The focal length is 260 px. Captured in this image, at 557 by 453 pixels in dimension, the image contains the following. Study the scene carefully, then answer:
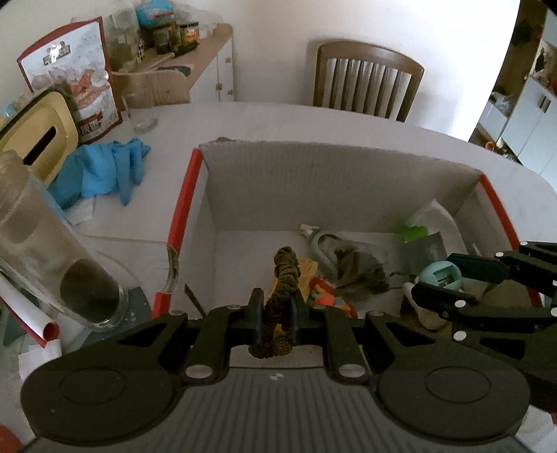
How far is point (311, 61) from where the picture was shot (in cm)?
89.3

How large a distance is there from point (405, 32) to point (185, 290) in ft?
3.869

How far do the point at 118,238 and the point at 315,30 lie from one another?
1.002m

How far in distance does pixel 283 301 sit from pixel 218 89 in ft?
2.445

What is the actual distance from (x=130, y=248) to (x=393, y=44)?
1.148m

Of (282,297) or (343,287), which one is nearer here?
(282,297)

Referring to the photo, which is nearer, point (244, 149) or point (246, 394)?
point (246, 394)

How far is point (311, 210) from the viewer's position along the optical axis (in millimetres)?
251

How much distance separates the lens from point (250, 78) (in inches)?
37.83

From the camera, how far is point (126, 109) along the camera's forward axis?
0.350 metres

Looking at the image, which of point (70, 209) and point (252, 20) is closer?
point (70, 209)

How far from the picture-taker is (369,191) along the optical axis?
231 mm

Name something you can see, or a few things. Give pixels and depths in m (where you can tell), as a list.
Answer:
- wooden chair (366, 80): 0.893 m
- orange toy (326, 300)
- brown braided hair tie (283, 279)
- blue cloth (104, 167): 0.280 m
- tall glass jar (52, 265)
- white tabletop (348, 122): 0.416 m

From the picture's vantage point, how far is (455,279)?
0.160 m

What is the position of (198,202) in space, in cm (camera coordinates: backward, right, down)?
(-17.7, -5.5, -2.1)

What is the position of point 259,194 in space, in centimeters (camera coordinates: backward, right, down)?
(-23.3, -1.5, -3.4)

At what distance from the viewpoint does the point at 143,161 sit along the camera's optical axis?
0.339 metres

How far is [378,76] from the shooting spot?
34.33 inches
